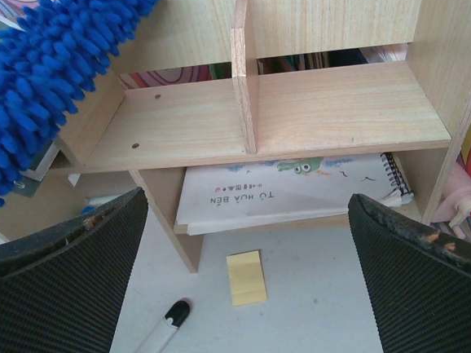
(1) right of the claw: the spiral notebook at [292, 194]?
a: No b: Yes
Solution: b
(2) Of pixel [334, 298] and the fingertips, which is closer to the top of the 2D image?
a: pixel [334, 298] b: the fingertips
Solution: b
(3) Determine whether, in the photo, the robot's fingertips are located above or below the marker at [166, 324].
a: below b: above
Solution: b
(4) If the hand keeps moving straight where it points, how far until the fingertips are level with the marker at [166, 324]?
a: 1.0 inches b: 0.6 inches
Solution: a
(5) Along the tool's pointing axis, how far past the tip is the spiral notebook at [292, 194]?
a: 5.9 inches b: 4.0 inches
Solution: a
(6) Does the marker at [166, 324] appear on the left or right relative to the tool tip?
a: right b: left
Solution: b
